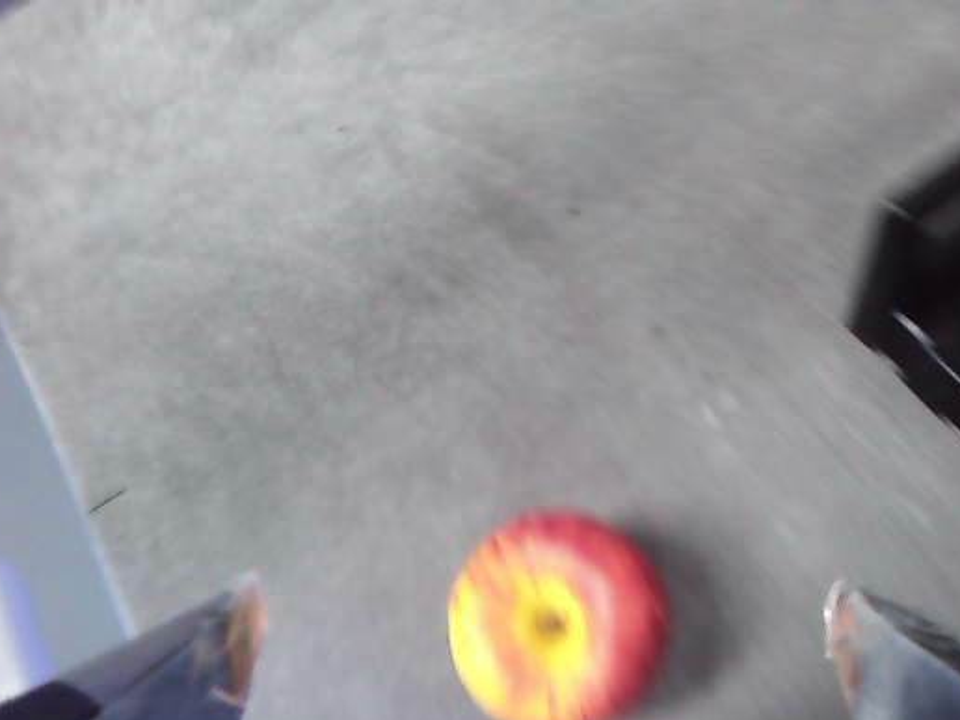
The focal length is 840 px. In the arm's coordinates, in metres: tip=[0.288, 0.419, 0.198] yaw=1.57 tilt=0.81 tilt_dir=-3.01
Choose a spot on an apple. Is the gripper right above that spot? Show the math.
Apple: pixel (559, 603)
Spot straight below the gripper: (606, 708)
Error right in the image ≈ -0.012 m
Error up in the image ≈ 0.028 m
Image right, in the arm's axes = (cos(yaw), sin(yaw)) = (cos(1.57), sin(1.57)) = (0.001, 1.000)
Image up, in the arm's axes = (-sin(yaw), cos(yaw)) = (-1.000, 0.001)
Move = error right × image right + error up × image up = -0.012 × (0.001, 1.000) + 0.028 × (-1.000, 0.001) = (-0.028, -0.012) m
New position = tip + move = (0.288, 0.419) + (-0.028, -0.012) = (0.260, 0.407) m
Length of the move = √((-0.028)² + (-0.012)²) = 0.030 m
Lined up (within 0.02 m)? 0.030 ≥ 0.02, so no
